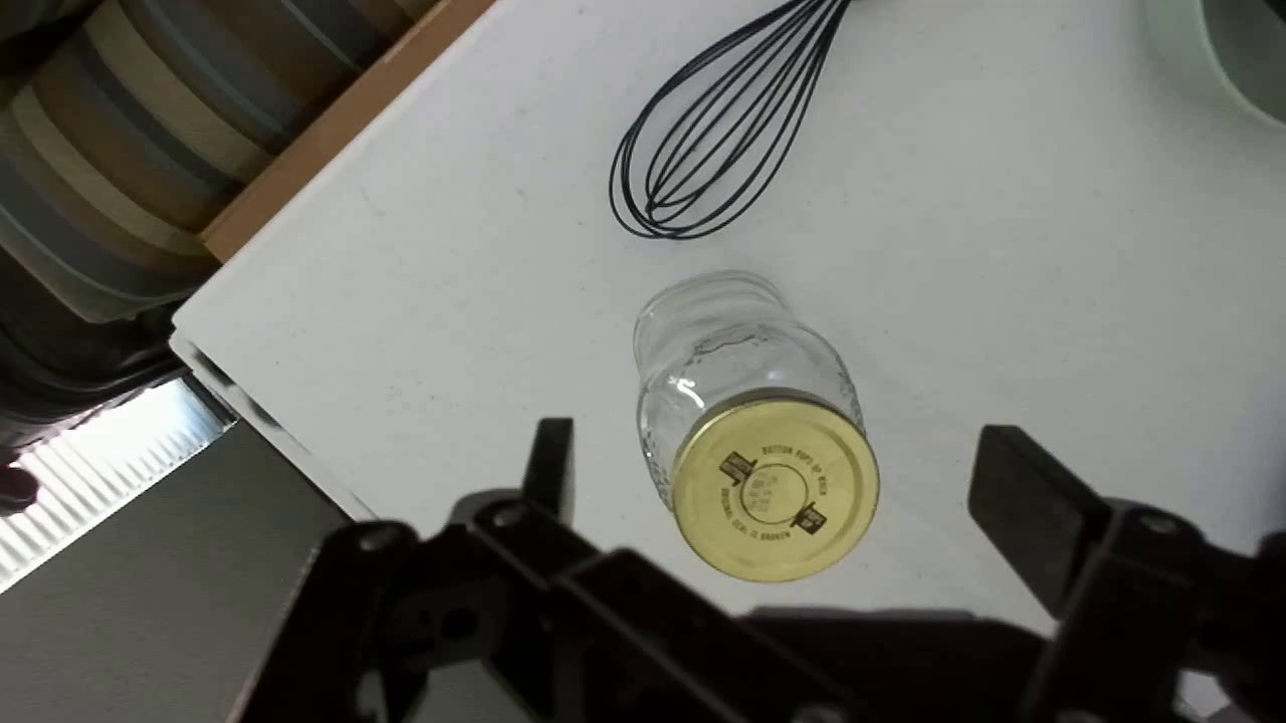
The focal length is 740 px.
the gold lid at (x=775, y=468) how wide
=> I'd estimate 64mm.
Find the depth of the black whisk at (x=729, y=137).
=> Close to 370mm.
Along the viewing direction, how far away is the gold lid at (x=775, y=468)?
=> That's 229mm.
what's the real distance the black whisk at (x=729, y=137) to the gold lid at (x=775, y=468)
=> I'd say 204mm.
